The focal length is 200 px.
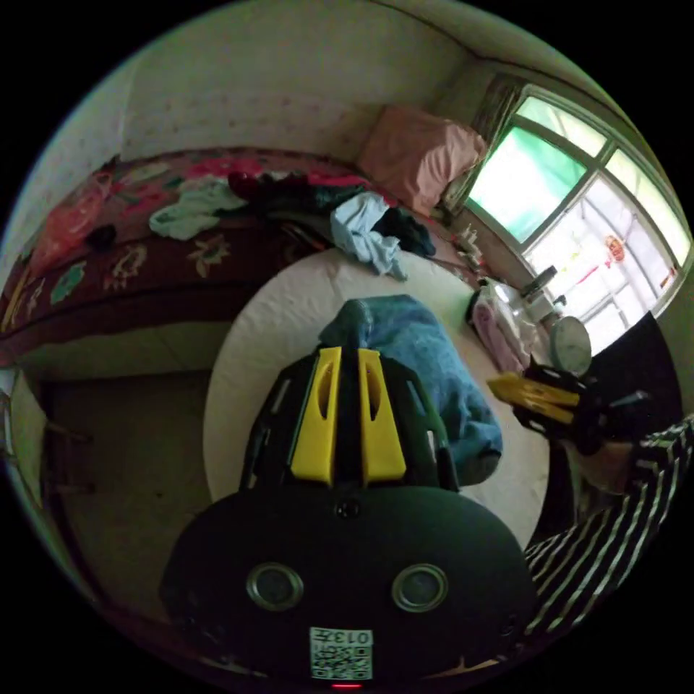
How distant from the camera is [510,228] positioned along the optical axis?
45.30 inches

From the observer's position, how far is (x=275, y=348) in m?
0.31

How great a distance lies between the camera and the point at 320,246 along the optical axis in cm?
52.0

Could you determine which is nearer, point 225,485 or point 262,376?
point 225,485

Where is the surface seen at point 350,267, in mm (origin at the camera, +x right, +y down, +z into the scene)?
(6, -215, 484)

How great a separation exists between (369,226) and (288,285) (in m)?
0.34

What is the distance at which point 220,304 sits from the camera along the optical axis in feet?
1.50

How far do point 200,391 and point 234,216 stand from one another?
75.2 cm

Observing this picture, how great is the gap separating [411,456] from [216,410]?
271mm

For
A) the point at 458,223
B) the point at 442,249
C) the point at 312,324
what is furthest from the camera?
the point at 458,223

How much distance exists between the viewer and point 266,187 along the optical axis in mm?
451

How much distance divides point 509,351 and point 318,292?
585mm

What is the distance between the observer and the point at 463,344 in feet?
1.67

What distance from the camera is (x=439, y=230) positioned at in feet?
4.04

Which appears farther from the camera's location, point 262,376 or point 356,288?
point 356,288

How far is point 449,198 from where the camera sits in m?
1.28

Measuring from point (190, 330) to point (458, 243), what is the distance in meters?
1.53

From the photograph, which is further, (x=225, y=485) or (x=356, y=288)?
(x=356, y=288)

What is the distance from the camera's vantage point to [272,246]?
1.664ft

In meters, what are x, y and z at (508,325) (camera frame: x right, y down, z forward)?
(0.496, -0.083, 0.511)

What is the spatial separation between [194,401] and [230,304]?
1.985 ft

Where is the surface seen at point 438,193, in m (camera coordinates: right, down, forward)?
(0.729, -1.292, 1.252)

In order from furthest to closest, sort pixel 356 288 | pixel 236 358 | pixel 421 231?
1. pixel 421 231
2. pixel 356 288
3. pixel 236 358
